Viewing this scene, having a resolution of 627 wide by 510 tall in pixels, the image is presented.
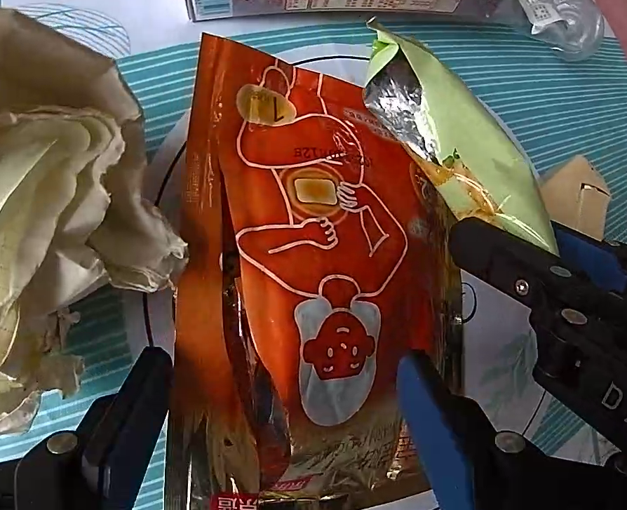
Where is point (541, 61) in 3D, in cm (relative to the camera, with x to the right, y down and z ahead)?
(13.4, -11.1, 20.7)

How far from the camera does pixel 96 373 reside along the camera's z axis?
107 mm

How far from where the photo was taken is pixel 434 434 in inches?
3.28

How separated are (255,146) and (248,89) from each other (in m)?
0.019

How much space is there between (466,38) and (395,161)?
0.103m

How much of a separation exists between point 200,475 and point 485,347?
11.4cm

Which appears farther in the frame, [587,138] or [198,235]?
[587,138]

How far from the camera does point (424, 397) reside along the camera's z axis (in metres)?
0.091

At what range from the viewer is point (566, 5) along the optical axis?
20.1 cm

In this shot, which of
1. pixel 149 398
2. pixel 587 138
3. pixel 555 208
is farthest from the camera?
pixel 587 138

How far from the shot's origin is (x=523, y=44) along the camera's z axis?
204 mm

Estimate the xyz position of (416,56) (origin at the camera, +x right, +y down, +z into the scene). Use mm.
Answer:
(32, -59, 118)

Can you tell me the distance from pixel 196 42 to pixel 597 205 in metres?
0.184

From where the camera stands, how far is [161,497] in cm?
10.8

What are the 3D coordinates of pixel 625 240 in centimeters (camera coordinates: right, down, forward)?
(19.2, -0.8, 21.4)

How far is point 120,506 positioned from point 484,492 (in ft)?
0.219

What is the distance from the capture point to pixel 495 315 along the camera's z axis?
6.32 inches

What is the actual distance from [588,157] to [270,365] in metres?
0.215

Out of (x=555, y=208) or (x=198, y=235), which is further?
(x=555, y=208)

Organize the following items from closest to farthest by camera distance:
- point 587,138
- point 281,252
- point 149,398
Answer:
point 149,398, point 281,252, point 587,138

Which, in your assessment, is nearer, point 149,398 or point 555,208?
point 149,398

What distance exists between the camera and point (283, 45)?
0.477 feet

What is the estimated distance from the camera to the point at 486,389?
0.154 meters
